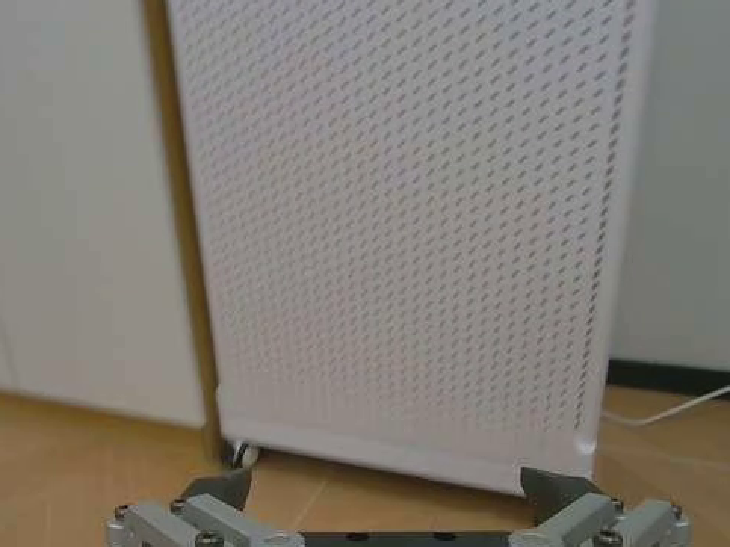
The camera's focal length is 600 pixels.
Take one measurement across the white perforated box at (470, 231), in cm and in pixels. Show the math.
Real size ≈ 53.8 cm
Opposite edges: (200, 231), (623, 231)
Apparent size = 623 - 200 = 423 px
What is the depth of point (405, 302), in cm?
75.5
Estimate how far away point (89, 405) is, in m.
1.03
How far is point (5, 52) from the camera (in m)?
0.81
